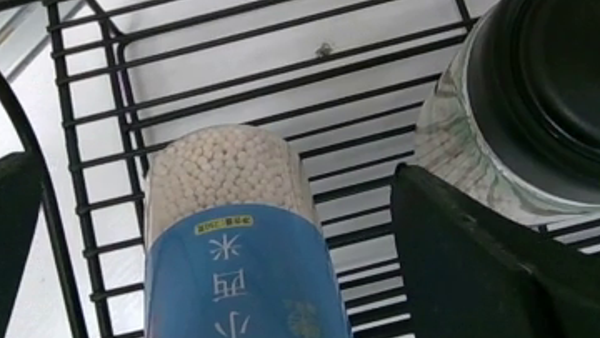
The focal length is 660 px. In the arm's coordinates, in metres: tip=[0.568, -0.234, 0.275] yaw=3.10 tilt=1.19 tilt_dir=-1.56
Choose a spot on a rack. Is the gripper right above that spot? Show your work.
Rack: at (307, 19)
Where the gripper would land: (236, 203)
Error right in the picture ≈ 0.020 m
Error up in the picture ≈ 0.148 m
Picture right, in the arm's axes = (cos(yaw), sin(yaw)) = (cos(3.10), sin(3.10)) = (-0.999, 0.042)
Picture up, in the arm's axes = (-sin(yaw), cos(yaw)) = (-0.042, -0.999)
Move = error right × picture right + error up × picture up = 0.020 × (-0.999, 0.042) + 0.148 × (-0.042, -0.999) = (-0.026, -0.147) m
New position = tip + move = (0.568, -0.234) + (-0.026, -0.147) = (0.542, -0.381) m
Length of the move = √((-0.026)² + (-0.147)²) = 0.149 m
Lined up (within 0.02 m)? 0.149 ≥ 0.02, so no
